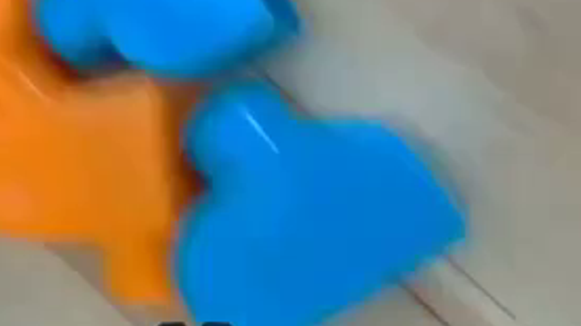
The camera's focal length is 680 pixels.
Q: How far does the camera sit from point <457, 295>?
a) 18 centimetres
b) 27 centimetres
A: a) 18 centimetres
Q: Roughly how far is point <302, 97> from point <529, 120> in the actual scene?
a) 5 centimetres
b) 2 centimetres
c) 3 centimetres
A: a) 5 centimetres
Q: Depth reading at point <257, 102>?
a) 17 centimetres
b) 25 centimetres
c) 11 centimetres
A: a) 17 centimetres
Q: Given point <302, 97> and point <403, 219>, return the one farther from the camera.
a) point <302, 97>
b) point <403, 219>
A: a) point <302, 97>
